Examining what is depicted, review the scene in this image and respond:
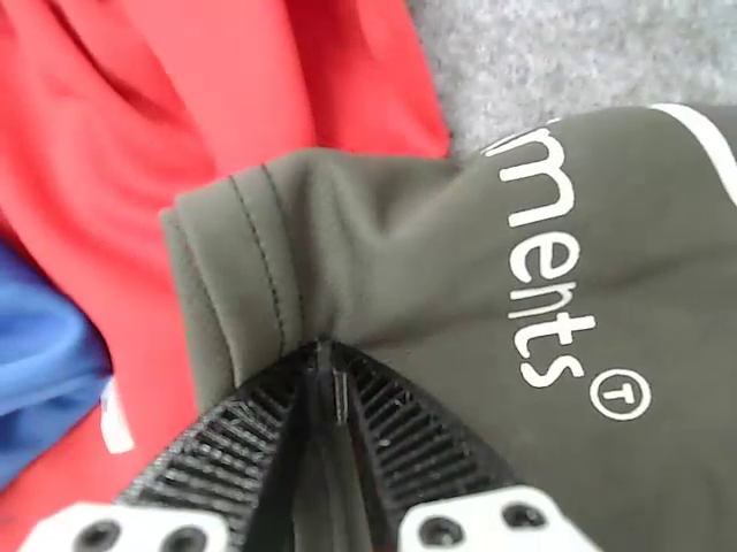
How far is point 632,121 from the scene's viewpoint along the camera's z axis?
11.5 centimetres

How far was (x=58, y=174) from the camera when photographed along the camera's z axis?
0.454ft

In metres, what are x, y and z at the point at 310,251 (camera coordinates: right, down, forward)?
(-0.013, -0.006, 0.120)

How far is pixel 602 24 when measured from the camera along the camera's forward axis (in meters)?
0.135

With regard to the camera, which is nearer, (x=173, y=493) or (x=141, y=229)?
(x=173, y=493)

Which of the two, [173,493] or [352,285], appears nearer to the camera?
[173,493]

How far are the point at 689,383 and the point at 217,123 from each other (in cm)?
12.9

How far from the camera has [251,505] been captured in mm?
81

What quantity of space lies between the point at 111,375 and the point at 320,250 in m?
0.069

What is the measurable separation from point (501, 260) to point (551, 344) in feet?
0.079

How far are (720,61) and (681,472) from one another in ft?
0.335

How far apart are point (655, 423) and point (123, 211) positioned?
14.0cm

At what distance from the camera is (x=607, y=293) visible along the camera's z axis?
12.2 centimetres

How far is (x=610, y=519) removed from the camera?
118mm

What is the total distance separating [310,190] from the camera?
11.7 cm

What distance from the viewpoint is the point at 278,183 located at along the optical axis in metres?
0.114

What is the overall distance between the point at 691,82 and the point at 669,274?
5.3cm

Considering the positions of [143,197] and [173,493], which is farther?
[143,197]

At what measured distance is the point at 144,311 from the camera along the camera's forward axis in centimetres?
13.4

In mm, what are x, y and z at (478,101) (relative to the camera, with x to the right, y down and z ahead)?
(30, -48, 140)

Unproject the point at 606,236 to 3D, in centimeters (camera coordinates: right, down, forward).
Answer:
(5.3, -0.9, 11.6)
